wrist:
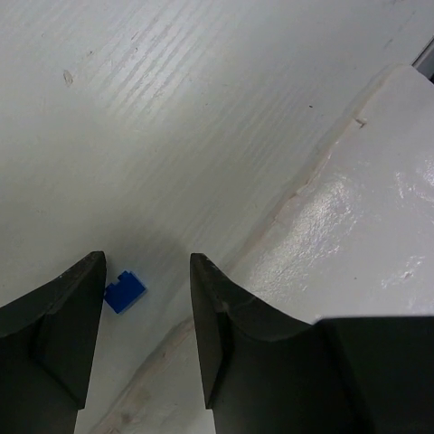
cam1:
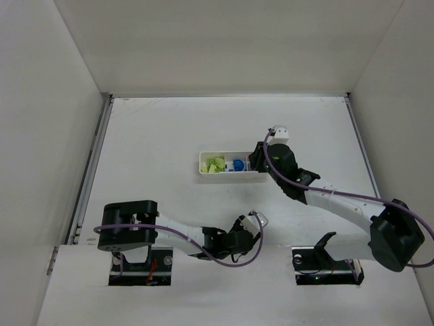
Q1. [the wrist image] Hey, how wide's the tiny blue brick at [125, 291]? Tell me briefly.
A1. Somewhere near 0.012 meters.

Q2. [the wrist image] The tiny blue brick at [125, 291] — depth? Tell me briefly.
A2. Around 0.151 meters.

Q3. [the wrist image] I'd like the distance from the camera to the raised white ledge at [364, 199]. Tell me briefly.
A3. Estimated at 0.159 meters.

